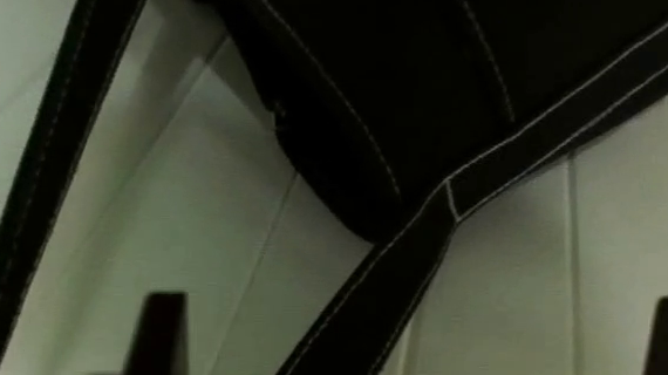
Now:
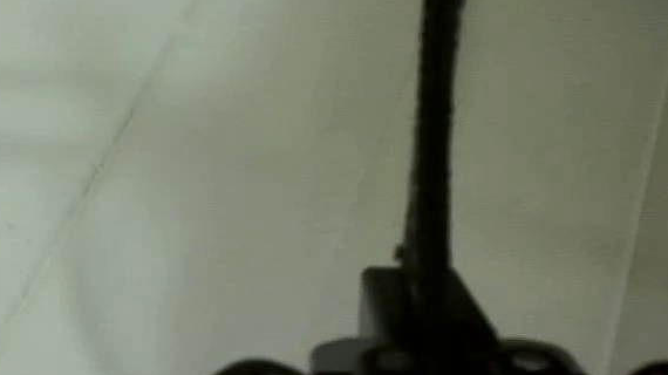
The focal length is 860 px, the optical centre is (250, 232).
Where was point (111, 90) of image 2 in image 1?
out of view
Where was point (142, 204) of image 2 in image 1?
out of view
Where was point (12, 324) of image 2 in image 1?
out of view
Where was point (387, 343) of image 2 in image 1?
on the gripper
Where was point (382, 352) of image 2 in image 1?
on the gripper
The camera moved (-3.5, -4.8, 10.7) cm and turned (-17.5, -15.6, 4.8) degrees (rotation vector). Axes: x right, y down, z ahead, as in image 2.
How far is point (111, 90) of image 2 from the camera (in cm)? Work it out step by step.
Match in image 1: out of view, so can't triangulate
Estimated depth ≈ 29.3 cm
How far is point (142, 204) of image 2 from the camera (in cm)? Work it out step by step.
Match in image 1: out of view, so can't triangulate
Estimated depth ≈ 27.0 cm
